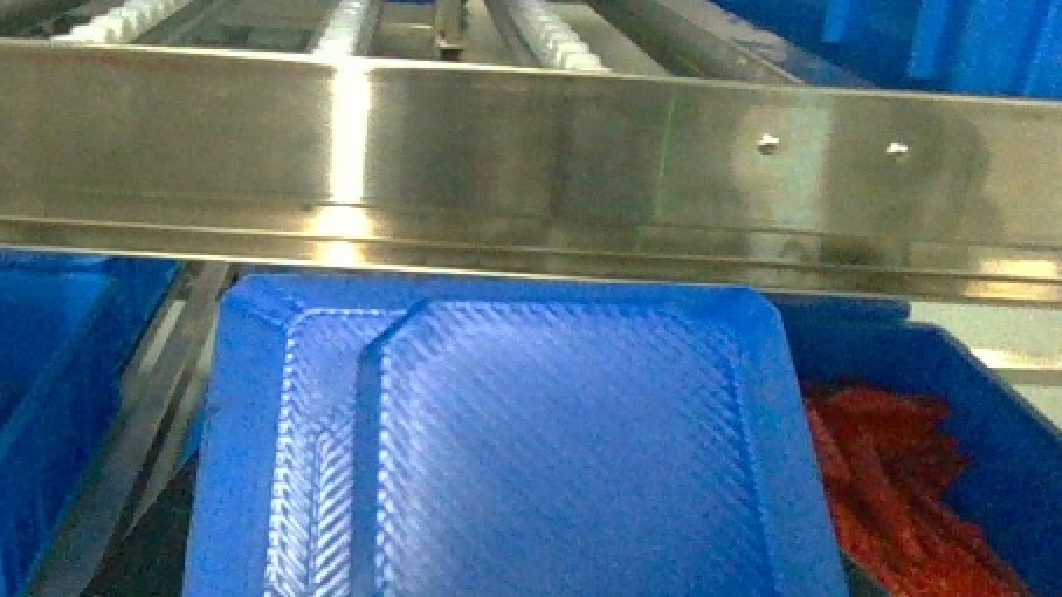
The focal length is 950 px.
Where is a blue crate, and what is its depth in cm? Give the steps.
Position in the image: (567, 567)
Endpoints: (192, 527), (829, 527)
Size in pixels = 829 − 192 = 637 px
Real size ≈ 4.3 cm
Distance = focal length × real size ÷ size in pixels = 950 × 4.3 ÷ 637 = 6.4 cm
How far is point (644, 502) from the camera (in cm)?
6.4
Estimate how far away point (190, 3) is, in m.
0.76
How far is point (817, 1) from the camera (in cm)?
54.4
